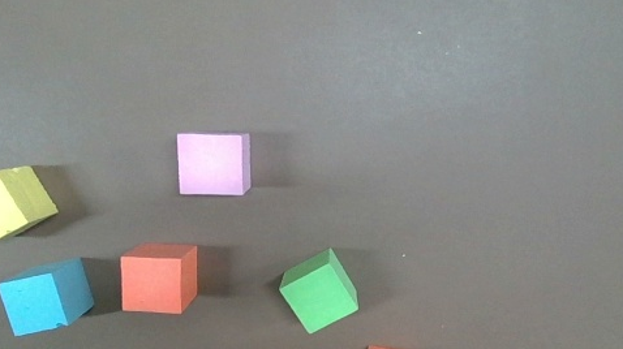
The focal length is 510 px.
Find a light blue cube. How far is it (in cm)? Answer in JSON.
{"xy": [48, 296], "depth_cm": 51.6}
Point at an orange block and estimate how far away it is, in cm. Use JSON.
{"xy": [158, 272], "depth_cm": 51.4}
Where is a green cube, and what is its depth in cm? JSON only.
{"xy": [318, 289], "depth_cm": 52.1}
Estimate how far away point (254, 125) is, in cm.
54.3
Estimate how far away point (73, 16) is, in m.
0.516
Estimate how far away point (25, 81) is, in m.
0.529
